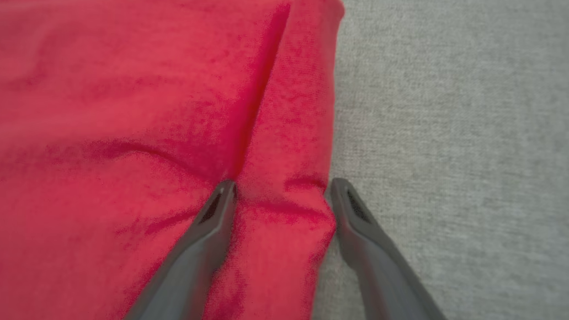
Q: The surface at column 441, row 277 is how far from the camera? I need it in millimeters. Answer in JSON.
A: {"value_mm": 82}
Q: The surface at column 450, row 147 is how far from the camera? I need it in millimeters. Answer in JSON.
A: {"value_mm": 101}
Q: The surface at column 425, row 98 is how far from the camera? I need it in millimeters. Answer in JSON.
A: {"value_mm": 112}
Q: The surface at column 564, row 99 is how far from the camera? I need it in millimeters. Answer in JSON.
A: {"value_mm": 106}
Q: The surface at column 219, row 154 is how far from the camera? I need it in millimeters. Answer in JSON.
A: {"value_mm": 99}
Q: The surface at column 405, row 156 is how far from the camera? I need it in millimeters. Answer in JSON.
A: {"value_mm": 101}
Q: How far away from the viewer does the surface at column 96, row 148 sit? I need it in millimeters. Answer in JSON.
A: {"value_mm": 95}
Q: Please determine how far apart the surface at column 441, row 277 and the surface at column 564, row 99 are. I need it in millimeters. Answer in JSON.
A: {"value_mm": 88}
